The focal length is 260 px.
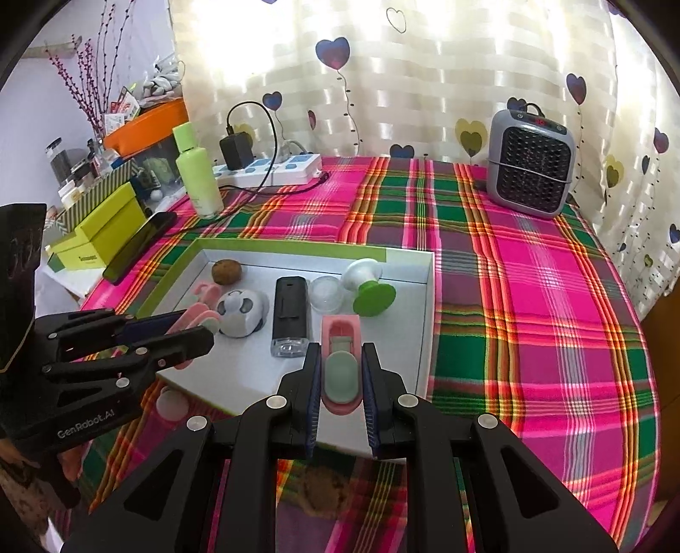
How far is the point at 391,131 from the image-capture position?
0.411m

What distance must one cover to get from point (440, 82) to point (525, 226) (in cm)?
29.5

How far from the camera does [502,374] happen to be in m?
0.149

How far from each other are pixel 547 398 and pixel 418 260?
0.147 m

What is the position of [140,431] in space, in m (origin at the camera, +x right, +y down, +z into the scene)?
(-0.163, 0.121, 0.144)

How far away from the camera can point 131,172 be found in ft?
1.253

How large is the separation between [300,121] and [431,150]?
0.268 m

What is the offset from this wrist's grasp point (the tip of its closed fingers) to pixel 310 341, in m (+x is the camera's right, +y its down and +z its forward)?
(-0.021, 0.003, 0.052)

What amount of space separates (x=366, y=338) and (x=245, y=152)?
40.4 centimetres

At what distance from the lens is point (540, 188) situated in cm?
23.1

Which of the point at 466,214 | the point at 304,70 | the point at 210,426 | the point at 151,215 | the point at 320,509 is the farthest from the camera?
the point at 151,215

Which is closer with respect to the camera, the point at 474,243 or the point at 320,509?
the point at 320,509

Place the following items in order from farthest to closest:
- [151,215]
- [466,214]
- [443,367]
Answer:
[151,215] → [466,214] → [443,367]

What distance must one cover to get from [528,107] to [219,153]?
2.177 ft

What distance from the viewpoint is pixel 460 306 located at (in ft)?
0.636

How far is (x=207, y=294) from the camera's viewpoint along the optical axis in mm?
213

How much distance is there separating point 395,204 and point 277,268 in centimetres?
16.7

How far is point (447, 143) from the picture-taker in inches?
16.24

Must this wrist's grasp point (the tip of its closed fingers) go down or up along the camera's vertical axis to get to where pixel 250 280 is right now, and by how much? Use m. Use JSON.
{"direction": "up", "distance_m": 0.042}

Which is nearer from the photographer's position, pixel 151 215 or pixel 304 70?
pixel 304 70

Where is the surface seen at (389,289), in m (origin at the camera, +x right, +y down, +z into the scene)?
(0.037, 0.003, 0.183)

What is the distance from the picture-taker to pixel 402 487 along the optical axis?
113 mm

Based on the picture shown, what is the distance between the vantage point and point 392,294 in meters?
0.187

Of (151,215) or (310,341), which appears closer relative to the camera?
(310,341)

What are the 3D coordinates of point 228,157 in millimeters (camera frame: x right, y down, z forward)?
(-198, -231, 402)

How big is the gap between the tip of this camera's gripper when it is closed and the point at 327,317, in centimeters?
2.4

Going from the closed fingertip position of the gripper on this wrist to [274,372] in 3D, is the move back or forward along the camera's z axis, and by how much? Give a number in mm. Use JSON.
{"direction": "forward", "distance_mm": 47}
